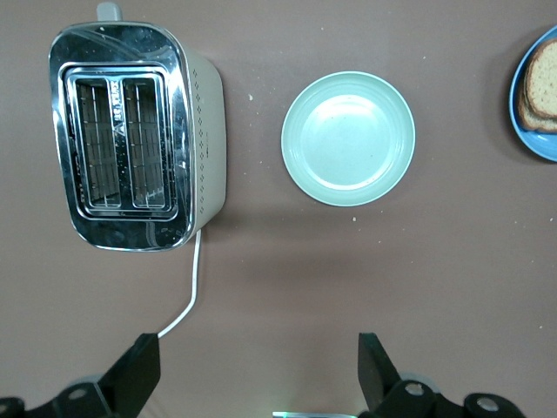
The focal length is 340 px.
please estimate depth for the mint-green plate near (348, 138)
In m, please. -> About 0.520m from the camera.
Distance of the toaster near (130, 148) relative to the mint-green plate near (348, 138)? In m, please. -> roughly 0.311m
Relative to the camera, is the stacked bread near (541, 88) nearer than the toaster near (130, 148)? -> no
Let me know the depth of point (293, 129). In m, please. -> Its depth is about 0.514m.
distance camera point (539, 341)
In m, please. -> 0.583m or so.
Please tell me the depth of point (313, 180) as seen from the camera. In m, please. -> The camera is 0.533m from point (313, 180).
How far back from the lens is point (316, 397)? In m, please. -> Somewhere near 0.638m.
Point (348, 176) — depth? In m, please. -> Looks like 0.532m.
